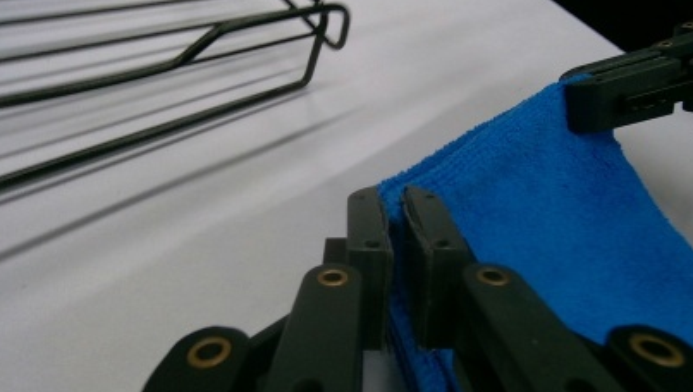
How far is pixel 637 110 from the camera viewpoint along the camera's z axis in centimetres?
15.5

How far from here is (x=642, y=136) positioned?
10.39 inches

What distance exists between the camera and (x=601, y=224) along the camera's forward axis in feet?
0.545

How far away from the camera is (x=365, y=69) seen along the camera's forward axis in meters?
0.221

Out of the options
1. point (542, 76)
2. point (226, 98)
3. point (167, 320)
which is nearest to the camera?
point (167, 320)

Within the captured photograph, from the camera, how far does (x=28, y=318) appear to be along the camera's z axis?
0.353 ft

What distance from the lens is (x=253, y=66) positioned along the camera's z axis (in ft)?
0.642

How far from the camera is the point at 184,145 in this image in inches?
6.14

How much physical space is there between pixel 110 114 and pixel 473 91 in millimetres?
201

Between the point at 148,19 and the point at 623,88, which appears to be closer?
the point at 623,88

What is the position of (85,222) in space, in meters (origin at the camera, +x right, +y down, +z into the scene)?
(-0.089, 0.009, 0.127)

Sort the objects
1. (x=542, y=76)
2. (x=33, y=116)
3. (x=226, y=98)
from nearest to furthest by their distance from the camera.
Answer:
(x=33, y=116)
(x=226, y=98)
(x=542, y=76)

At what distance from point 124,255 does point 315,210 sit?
6.9 cm

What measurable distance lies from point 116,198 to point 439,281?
119 millimetres

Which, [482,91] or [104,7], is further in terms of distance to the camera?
[482,91]

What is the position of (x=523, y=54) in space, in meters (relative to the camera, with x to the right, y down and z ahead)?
(0.139, -0.111, 0.289)

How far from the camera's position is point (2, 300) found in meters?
0.109

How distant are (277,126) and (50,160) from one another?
0.285 ft

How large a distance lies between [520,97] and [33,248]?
0.267 meters

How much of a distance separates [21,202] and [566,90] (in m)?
0.214

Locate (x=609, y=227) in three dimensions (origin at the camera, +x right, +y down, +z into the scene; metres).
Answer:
(0.120, 0.014, 0.166)

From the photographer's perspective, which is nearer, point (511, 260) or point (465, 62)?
point (511, 260)

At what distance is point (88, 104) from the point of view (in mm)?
155
